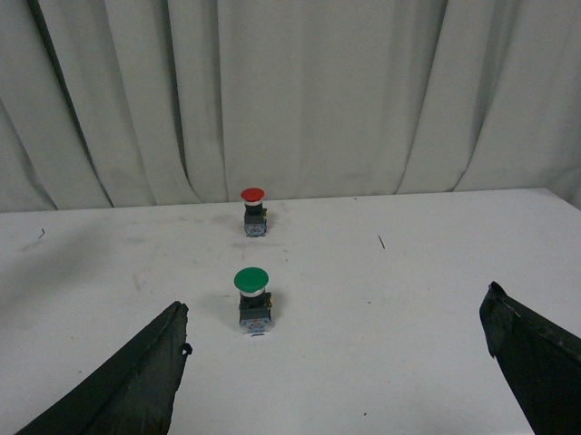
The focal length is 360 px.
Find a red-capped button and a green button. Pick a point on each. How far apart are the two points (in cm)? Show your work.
Red-capped button: at (252, 194), depth ≈ 57.9 cm
Green button: at (251, 280), depth ≈ 40.2 cm
Offset in the image plane ≈ 11.0 cm
Depth offset = 57.9 - 40.2 = 17.7 cm
Straight-line distance = sqrt(offset in the image plane^2 + depth offset^2) = sqrt(11.0^2 + 17.7^2) = 20.8 cm
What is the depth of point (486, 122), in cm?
62.3
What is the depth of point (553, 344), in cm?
7.6
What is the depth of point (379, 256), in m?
0.555
